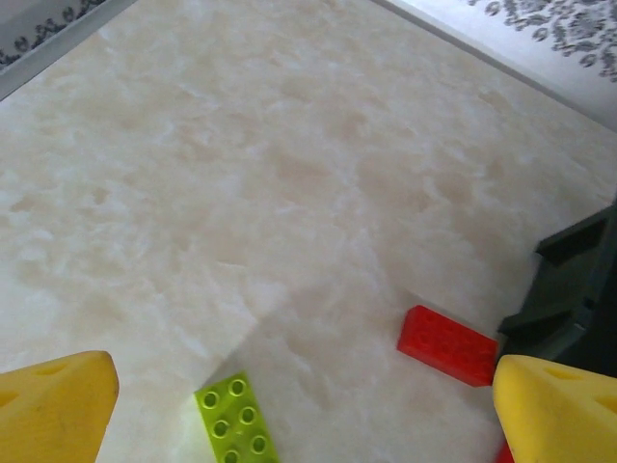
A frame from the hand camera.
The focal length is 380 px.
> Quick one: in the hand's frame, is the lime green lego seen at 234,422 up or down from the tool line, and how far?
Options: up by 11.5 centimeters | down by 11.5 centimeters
down by 11.5 centimeters
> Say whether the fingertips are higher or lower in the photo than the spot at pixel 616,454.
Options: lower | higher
higher
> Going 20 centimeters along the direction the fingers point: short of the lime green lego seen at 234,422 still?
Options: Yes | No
No
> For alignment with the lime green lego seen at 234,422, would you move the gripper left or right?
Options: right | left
left
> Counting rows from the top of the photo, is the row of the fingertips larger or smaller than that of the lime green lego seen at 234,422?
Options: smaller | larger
smaller
